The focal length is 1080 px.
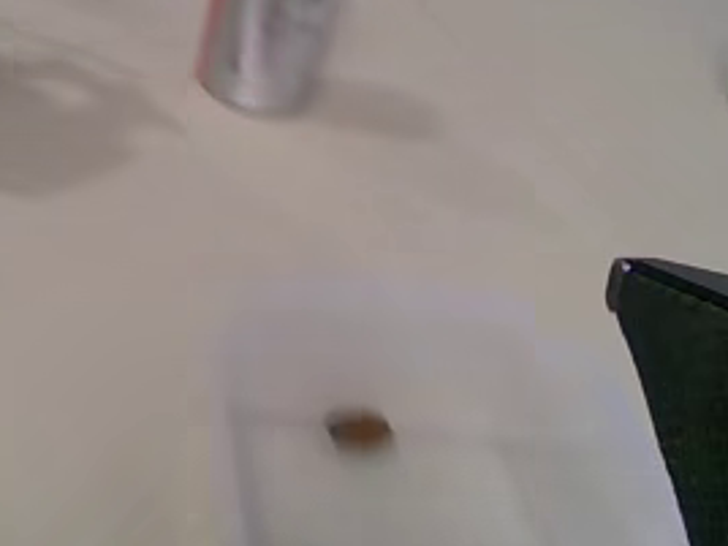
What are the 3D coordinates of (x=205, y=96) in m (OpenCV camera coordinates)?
(-0.068, -0.075, 0.448)

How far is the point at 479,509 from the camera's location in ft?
0.99

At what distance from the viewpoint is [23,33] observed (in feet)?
1.47

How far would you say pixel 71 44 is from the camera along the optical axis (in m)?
0.45

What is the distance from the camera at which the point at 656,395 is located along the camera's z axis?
0.337ft

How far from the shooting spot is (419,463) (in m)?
0.31

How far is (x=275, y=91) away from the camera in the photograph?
17.62 inches

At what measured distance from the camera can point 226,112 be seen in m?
0.44

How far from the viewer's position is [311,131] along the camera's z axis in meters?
0.45

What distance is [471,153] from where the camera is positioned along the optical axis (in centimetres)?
47.0
